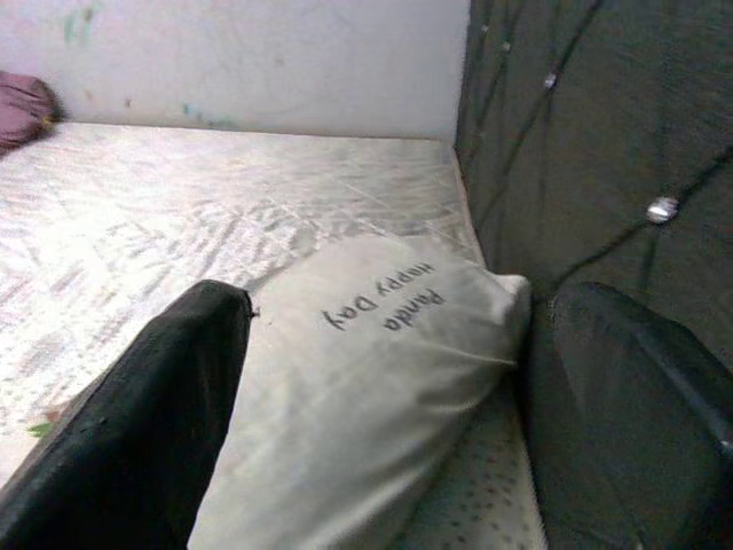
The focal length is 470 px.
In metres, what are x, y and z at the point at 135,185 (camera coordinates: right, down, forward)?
(-0.549, -0.200, 1.112)

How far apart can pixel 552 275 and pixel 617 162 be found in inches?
6.17

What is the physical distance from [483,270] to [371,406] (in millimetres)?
270

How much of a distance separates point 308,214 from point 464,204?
1.139ft

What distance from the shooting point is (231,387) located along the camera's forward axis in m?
0.09

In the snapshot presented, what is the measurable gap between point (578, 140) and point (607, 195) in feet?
0.30

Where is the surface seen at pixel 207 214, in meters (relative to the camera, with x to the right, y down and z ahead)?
(-0.339, -0.117, 1.001)

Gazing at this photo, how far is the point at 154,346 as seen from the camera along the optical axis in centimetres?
7.0

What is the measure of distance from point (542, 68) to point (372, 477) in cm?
50.0

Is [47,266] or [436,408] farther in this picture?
[47,266]

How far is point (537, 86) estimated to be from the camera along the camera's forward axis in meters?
0.59

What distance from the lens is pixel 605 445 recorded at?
3.35 inches

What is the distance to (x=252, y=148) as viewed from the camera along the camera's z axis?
1.32 meters

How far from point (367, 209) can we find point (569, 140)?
600 mm

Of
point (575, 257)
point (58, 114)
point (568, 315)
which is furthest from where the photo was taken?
point (58, 114)

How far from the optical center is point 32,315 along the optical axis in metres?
0.73

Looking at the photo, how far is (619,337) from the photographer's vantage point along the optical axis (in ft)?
0.26

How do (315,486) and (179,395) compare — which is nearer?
(179,395)

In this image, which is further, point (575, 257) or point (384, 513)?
point (575, 257)

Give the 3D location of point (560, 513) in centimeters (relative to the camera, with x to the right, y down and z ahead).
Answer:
(17.7, 22.3, 42.8)

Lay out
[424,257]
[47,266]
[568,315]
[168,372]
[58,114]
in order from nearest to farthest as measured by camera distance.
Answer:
1. [168,372]
2. [568,315]
3. [424,257]
4. [47,266]
5. [58,114]

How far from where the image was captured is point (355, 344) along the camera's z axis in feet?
1.47

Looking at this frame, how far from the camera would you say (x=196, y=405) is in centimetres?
7.4
